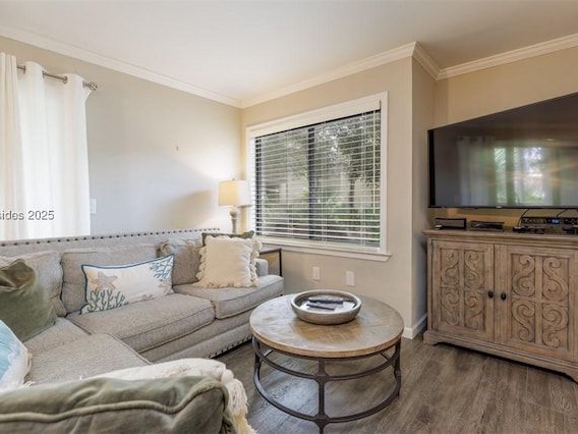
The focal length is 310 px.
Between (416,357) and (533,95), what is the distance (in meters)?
2.33

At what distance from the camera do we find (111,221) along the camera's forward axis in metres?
2.81

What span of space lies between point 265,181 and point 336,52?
1646 mm

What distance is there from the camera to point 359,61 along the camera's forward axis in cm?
275

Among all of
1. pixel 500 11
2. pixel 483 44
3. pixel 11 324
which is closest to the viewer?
pixel 11 324

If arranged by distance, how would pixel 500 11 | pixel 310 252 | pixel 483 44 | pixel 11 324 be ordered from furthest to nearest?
pixel 310 252 → pixel 483 44 → pixel 500 11 → pixel 11 324

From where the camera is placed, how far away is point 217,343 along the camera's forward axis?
2208 mm

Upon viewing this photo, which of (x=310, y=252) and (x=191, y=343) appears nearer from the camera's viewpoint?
(x=191, y=343)

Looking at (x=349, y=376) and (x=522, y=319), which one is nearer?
(x=349, y=376)

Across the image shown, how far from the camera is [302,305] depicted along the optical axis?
1911mm

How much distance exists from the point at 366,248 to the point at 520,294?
1.19 meters

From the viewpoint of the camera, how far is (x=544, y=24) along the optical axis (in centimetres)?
214

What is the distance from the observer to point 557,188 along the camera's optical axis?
6.57ft

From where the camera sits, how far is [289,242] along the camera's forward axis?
3.41 metres

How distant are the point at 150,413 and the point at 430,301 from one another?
247 centimetres

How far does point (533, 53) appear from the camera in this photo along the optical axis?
2455mm

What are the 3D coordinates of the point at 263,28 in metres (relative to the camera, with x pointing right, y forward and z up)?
(-0.19, 2.26, 1.38)

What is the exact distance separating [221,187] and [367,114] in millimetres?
1715

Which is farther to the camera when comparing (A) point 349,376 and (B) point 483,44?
(B) point 483,44

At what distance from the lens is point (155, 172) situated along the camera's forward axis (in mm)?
3097

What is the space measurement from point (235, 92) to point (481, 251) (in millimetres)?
2932

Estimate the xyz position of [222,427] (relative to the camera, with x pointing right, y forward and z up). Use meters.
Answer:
(-0.11, 0.51, -0.34)

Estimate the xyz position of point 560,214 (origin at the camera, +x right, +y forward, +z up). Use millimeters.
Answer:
(2142, 2347, 20)
